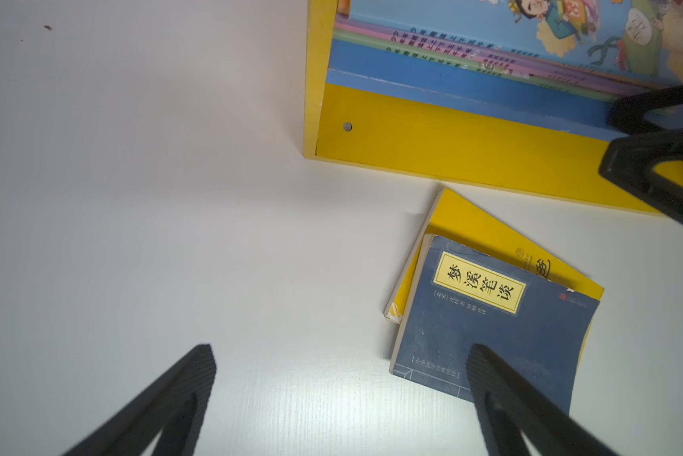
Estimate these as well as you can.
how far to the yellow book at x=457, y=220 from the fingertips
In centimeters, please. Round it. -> The gap is 24 cm.
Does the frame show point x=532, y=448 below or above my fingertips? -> Point x=532, y=448 appears below the fingertips in the frame.
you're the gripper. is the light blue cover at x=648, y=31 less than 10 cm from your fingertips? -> nope
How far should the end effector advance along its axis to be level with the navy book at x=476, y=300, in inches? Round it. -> 5 in more.
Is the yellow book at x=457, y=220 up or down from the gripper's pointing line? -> It's down in the gripper's frame.
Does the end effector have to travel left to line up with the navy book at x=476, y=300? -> nope
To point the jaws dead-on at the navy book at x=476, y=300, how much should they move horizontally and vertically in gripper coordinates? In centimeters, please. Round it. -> Move 14 cm to the right and 11 cm down.
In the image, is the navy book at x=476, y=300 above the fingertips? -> Yep.
